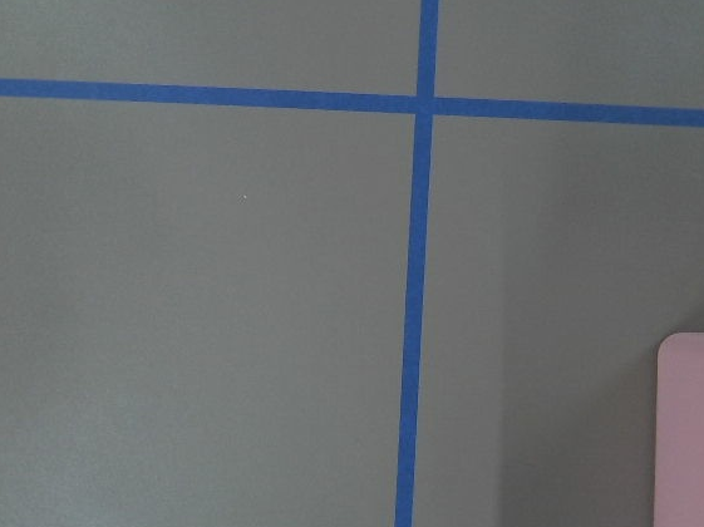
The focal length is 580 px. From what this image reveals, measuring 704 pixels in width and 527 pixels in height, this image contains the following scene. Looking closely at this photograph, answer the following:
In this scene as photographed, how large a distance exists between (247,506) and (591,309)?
22.8cm

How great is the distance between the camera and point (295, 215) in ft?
1.091

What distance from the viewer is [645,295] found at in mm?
329

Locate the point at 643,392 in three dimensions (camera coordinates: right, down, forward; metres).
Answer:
(0.166, 0.074, 0.330)

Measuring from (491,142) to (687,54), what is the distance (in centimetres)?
11.9

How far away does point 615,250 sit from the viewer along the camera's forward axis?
1.079 feet

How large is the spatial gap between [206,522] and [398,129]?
25.2 centimetres

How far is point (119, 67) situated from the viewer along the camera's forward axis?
1.095 feet

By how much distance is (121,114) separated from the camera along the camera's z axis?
0.334 m

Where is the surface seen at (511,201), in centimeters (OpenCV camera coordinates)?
(9.0, -3.5, 33.0)

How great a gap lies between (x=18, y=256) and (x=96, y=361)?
2.95 inches

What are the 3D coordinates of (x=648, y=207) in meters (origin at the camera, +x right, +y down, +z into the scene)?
(0.167, -0.031, 0.328)

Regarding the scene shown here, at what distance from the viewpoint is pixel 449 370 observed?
0.332 metres

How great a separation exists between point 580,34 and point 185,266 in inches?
10.15

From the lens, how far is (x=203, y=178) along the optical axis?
0.333 m

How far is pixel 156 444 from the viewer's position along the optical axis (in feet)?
1.104

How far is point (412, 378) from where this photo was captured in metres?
0.333

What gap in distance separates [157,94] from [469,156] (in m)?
0.180
